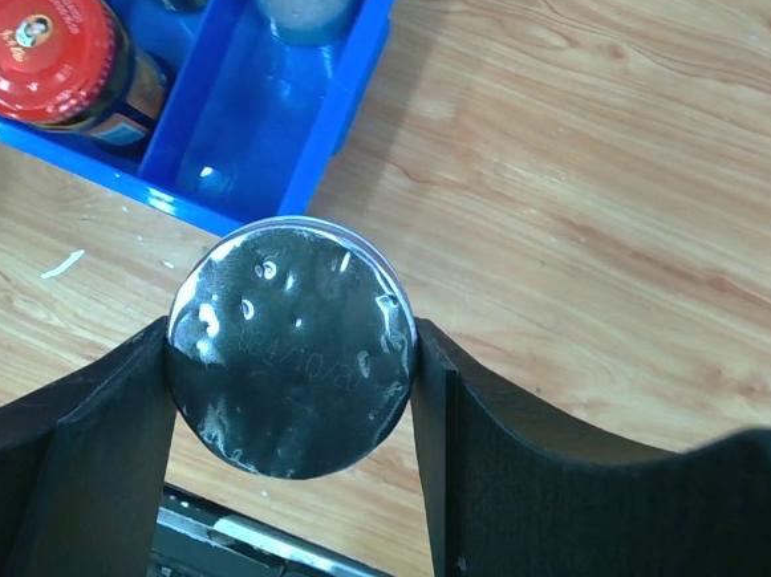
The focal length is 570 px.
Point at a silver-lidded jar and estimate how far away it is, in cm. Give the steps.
Pixel: (289, 324)
Edge pixels: (286, 476), (297, 217)
Apparent size = √((297 - 286)² + (476 - 217)²) = 259 px
Physical size ≈ 5.7 cm
Depth = focal length · physical size / apparent size = 570 · 5.7 / 259 = 12.5 cm
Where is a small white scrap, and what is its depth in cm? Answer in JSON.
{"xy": [78, 252], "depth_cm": 37.8}
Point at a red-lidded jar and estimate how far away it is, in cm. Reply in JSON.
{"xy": [56, 69], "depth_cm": 23.0}
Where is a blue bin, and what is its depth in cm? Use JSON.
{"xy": [267, 96], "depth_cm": 36.5}
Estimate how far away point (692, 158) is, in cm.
35.7
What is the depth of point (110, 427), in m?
0.077
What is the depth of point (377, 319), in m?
0.121
